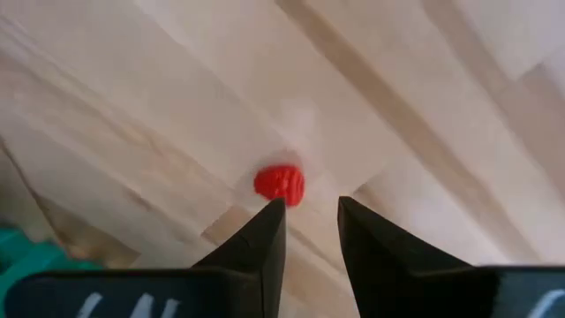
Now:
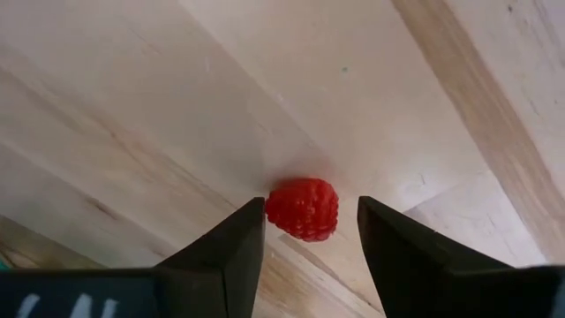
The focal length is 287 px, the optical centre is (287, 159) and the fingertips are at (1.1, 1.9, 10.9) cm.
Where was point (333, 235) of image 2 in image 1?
[302, 205]
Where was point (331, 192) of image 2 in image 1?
[300, 175]
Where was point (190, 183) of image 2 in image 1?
[201, 174]
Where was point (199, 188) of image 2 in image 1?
[207, 178]
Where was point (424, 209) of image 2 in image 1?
[371, 185]
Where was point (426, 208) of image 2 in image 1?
[373, 185]
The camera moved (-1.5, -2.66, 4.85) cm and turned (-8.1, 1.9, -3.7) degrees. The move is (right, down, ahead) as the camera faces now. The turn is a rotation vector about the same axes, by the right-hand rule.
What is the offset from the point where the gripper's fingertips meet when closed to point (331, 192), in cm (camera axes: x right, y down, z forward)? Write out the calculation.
In image 1: (300, 175)
Lens distortion: small
Without the rotation = (300, 175) rotated by (8.1, -1.9, 3.7) degrees = (291, 135)
Parallax in y = 135 - 192 = -57 px
Pixels from centre = 135 - 159 = -24 px
Depth = (focal length · move down - pixels from centre · move ahead) / parallax = (287 · (-2.66) - (-24) · 4.85) / (-57) = (-763.42 - (-116.4)) / (-57) = -647.02 / (-57) = 11.4 cm
Right of the camera = (x - centre x) · depth / focal length = (331 - 287) · 11.4 / 287 = 1.7 cm
Down from the camera = (y - centre y) · depth / focal length = (192 - 159) · 11.4 / 287 = 1.3 cm
From the fingertips = (right, down, depth) - fingertips = (1.7, 1.3, 11.4) - (1.1, 1.9, 10.9) = (0.6, -0.6, 0.5) cm
Would the fingertips close on that exact spot? maybe
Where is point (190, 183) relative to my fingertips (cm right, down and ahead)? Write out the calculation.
In image 1: (201, 174)
Lens distortion: small
Without the rotation = (201, 174) rotated by (8.1, -1.9, 3.7) degrees = (191, 127)
Parallax in y = 127 - 183 = -56 px
Pixels from centre = 127 - 159 = -32 px
Depth = (focal length · move down - pixels from centre · move ahead) / parallax = (287 · (-2.66) - (-32) · 4.85) / (-56) = (-763.42 - (-155.2)) / (-56) = -608.22 / (-56) = 10.9 cm
Right of the camera = (x - centre x) · depth / focal length = (190 - 287) · 10.9 / 287 = -3.7 cm
Down from the camera = (y - centre y) · depth / focal length = (183 - 159) · 10.9 / 287 = 0.9 cm
From the fingertips = (right, down, depth) - fingertips = (-3.7, 0.9, 10.9) - (1.1, 1.9, 10.9) = (-4.8, -1.0, 0.0) cm
Would the fingertips close on that exact spot? maybe
